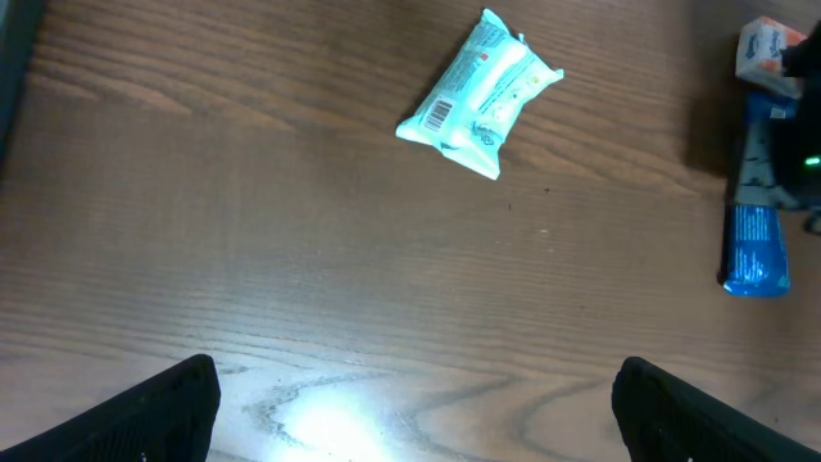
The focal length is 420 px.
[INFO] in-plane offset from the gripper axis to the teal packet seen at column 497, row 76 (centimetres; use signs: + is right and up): 6, 4
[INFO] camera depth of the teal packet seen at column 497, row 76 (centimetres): 32
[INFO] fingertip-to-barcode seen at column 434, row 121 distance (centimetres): 24
